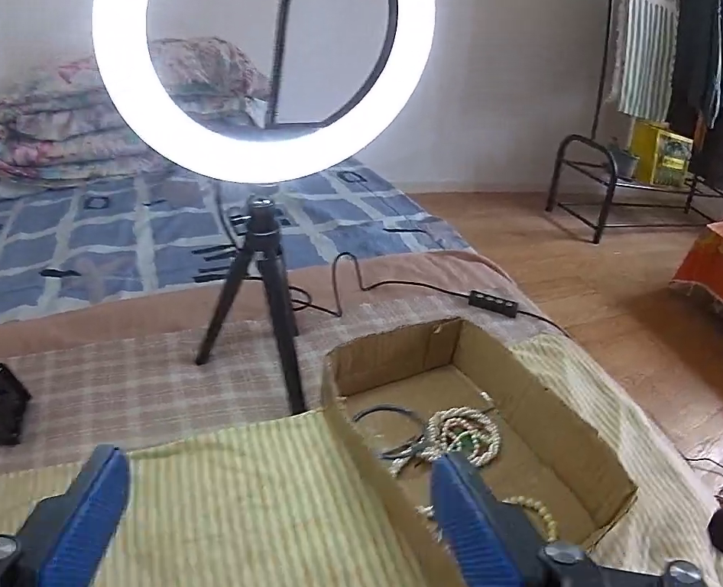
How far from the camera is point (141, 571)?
266mm

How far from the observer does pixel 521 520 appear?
8.4cm

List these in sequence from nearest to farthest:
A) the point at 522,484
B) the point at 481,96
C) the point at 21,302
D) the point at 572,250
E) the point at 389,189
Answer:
the point at 522,484, the point at 21,302, the point at 389,189, the point at 572,250, the point at 481,96

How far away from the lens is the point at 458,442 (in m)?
0.40

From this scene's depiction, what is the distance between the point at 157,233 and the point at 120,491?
2.459 feet

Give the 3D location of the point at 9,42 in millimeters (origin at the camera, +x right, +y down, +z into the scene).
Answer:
(-1056, -845, 1025)

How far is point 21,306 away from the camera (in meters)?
0.53

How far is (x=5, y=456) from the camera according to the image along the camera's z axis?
31.9cm

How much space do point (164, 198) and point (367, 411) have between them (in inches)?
27.67

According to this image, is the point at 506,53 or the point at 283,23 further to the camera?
the point at 506,53

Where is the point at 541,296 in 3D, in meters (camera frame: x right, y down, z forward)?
(0.546, 0.000, 1.351)

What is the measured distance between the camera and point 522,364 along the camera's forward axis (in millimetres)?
420

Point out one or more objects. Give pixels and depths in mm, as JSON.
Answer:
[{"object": "shallow cardboard box", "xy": [578, 429], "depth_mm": 364}]

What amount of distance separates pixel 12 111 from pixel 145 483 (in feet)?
3.11

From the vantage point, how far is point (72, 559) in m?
0.06

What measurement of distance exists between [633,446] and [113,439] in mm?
519

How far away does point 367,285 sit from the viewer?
2.089 feet

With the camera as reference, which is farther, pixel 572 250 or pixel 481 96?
pixel 481 96
